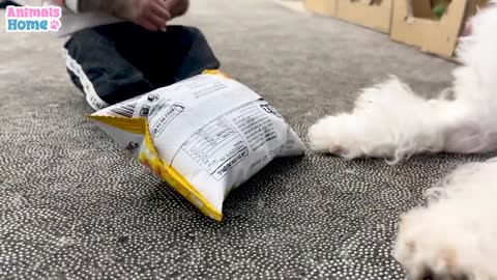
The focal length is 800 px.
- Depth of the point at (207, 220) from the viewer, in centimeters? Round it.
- Its depth is about 59 cm.
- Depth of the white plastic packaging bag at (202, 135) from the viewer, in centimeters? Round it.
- Its depth is about 62 cm.
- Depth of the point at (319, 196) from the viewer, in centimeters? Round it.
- Its depth is about 63 cm.
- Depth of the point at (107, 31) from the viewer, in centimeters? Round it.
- Its depth is about 89 cm.
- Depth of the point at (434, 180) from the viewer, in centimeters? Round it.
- Its depth is about 66 cm.
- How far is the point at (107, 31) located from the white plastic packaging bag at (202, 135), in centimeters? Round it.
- They're about 32 cm apart.
